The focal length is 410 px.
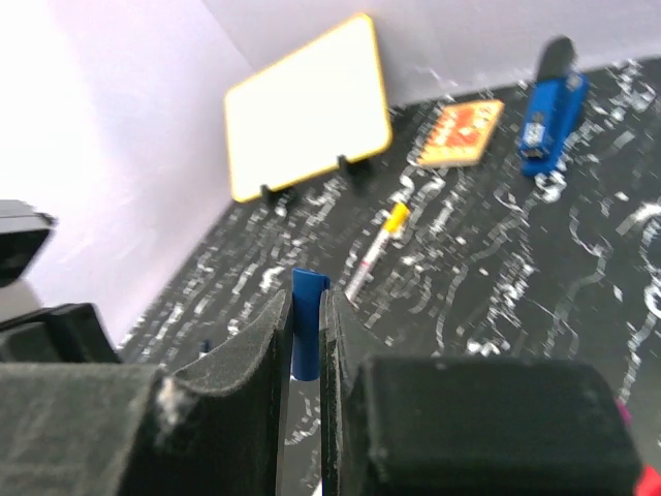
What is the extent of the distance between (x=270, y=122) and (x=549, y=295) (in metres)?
0.507

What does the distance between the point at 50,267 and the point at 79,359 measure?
515 millimetres

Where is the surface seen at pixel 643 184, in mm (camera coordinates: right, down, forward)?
(256, -55, 329)

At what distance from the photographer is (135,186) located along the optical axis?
690 mm

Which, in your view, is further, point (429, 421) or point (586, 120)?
point (586, 120)

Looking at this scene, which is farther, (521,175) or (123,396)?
(521,175)

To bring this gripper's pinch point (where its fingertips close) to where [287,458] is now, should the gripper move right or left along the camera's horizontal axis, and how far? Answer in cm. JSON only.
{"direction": "left", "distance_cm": 3.0}

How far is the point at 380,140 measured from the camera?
54.6 cm

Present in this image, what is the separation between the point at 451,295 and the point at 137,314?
0.558 metres

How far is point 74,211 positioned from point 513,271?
63.6 cm

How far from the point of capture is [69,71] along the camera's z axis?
0.610 metres

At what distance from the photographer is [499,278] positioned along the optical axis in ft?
1.145

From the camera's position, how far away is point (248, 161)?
68.4 cm

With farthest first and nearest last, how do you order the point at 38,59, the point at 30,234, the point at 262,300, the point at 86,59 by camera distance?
the point at 86,59 → the point at 38,59 → the point at 262,300 → the point at 30,234

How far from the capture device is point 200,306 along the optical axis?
1.969 feet

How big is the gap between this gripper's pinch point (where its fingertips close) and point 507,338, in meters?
0.223

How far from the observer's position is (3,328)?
18.9 cm

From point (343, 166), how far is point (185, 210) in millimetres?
346

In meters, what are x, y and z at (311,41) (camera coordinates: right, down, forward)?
(-0.033, -0.352, 0.678)

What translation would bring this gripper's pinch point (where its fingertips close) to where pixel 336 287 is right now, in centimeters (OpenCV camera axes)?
(1.4, 2.4, 31.0)

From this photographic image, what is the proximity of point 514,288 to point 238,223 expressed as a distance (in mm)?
492

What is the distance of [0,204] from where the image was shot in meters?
0.189

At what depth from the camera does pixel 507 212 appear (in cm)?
39.0

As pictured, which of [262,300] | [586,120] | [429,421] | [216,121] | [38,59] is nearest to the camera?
[429,421]

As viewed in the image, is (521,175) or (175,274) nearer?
(521,175)

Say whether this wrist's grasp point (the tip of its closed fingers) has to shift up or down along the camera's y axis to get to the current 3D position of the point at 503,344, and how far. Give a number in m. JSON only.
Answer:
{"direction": "down", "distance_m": 0.055}

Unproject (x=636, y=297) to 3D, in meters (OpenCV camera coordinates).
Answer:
(0.212, 0.031, 0.279)
